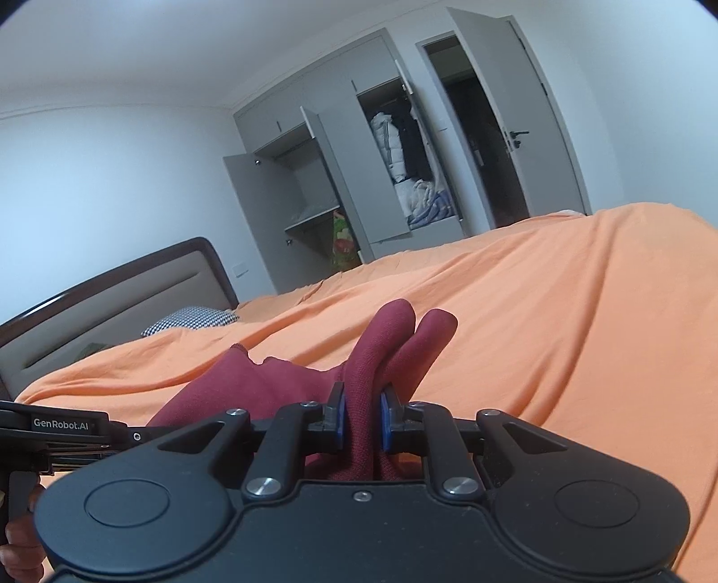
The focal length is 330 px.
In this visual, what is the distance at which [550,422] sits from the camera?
223 mm

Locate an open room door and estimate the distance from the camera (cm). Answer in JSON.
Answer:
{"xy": [529, 121], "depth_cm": 188.2}

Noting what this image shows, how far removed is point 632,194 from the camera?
190.5cm

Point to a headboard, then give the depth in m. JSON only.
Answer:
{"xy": [112, 300], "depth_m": 1.448}

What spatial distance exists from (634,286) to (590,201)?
2.530m

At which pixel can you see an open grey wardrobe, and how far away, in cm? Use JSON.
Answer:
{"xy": [359, 179], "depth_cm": 274.9}

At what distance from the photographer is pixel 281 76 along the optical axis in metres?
2.541

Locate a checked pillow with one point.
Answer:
(193, 319)

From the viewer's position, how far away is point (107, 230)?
5.338 feet

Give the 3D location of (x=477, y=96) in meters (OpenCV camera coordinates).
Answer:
(1.281, -2.418, 3.152)

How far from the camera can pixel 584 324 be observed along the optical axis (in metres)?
0.332

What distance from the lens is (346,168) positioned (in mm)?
2736

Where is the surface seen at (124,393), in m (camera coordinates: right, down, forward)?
(-0.522, 0.187, 0.567)

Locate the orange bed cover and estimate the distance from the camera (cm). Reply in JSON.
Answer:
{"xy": [561, 323], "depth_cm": 35.3}

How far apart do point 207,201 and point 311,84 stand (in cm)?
138.8

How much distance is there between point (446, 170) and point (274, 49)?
1.931 meters

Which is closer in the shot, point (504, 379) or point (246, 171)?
point (504, 379)

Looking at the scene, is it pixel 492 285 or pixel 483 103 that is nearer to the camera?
pixel 492 285

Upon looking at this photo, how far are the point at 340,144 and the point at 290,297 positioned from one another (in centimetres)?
161.8

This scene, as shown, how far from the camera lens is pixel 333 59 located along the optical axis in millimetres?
2351

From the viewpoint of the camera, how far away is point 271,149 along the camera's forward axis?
301.5 cm

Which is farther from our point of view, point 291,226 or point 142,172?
point 291,226
